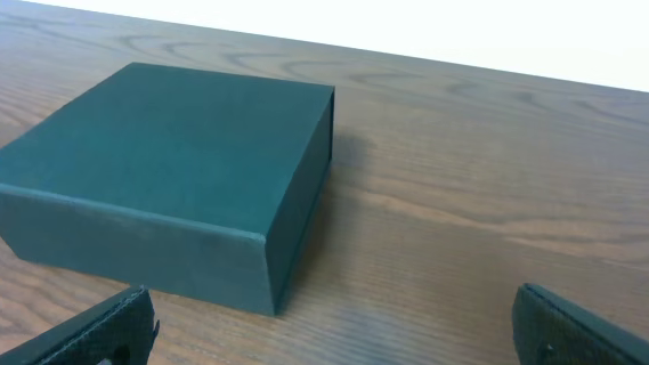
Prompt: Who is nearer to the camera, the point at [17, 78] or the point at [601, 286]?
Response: The point at [601, 286] is nearer.

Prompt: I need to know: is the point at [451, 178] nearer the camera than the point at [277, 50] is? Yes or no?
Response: yes

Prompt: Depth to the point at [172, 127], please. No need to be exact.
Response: Roughly 27 centimeters from the viewpoint.

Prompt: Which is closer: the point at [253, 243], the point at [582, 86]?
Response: The point at [253, 243] is closer to the camera.

